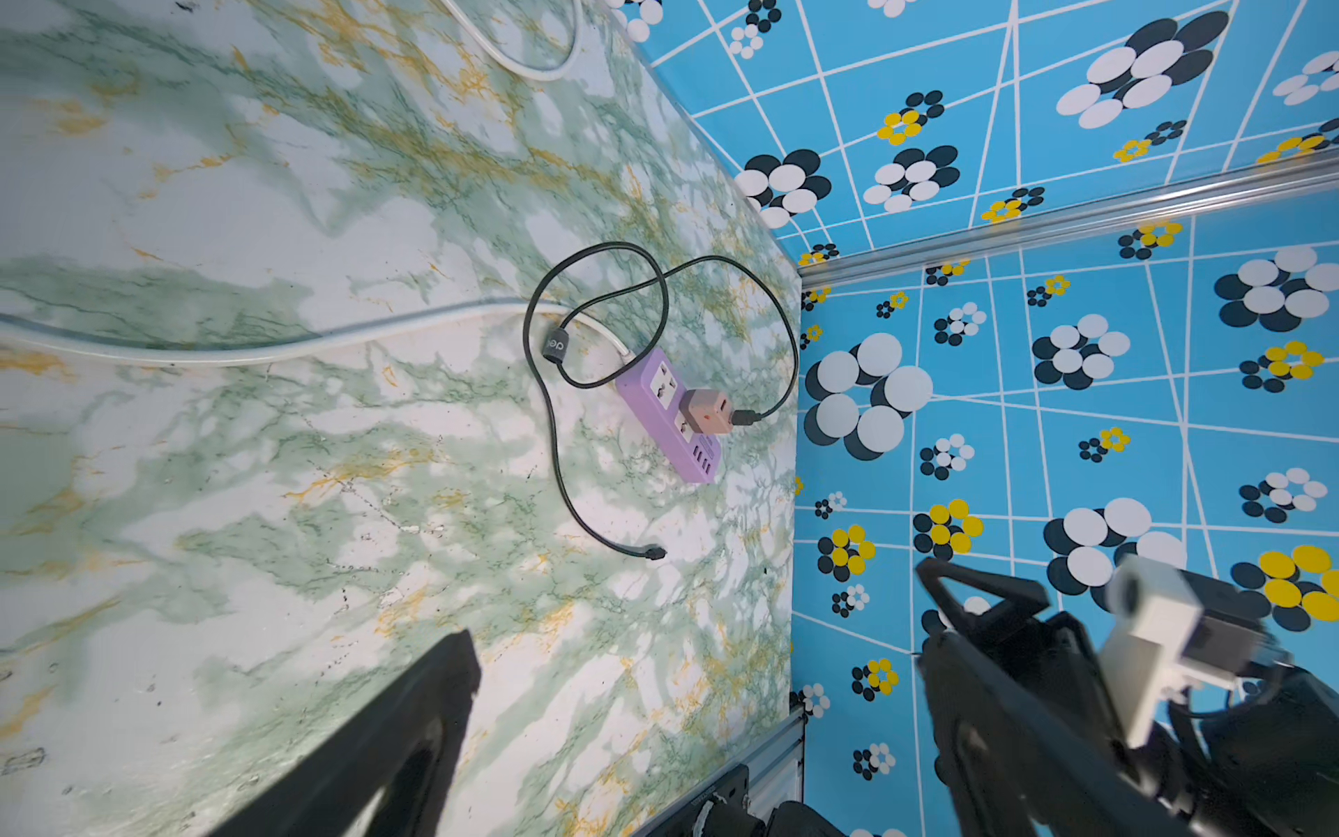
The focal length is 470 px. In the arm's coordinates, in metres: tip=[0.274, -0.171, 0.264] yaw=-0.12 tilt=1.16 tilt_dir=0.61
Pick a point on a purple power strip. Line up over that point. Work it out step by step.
Purple power strip: pixel (653, 388)
Where the gripper would land: (237, 564)
Offset right in the picture ≈ 0.268 m
Offset up in the picture ≈ 0.119 m
Picture right, in the arm's axes = (cos(yaw), sin(yaw)) = (cos(-0.12), sin(-0.12)) = (0.993, -0.120)
Picture up, in the arm's axes = (-sin(yaw), cos(yaw)) = (0.120, 0.993)
Move = offset right * picture right + offset up * picture up = 0.268 * (0.993, -0.120) + 0.119 * (0.120, 0.993) = (0.280, 0.086) m
New position = tip + move = (0.274, -0.171) + (0.280, 0.086) = (0.554, -0.085) m
Distance to move = sqrt(0.280^2 + 0.086^2) = 0.293 m
Already lined up (within 0.02 m)? 0.293 >= 0.02, so no
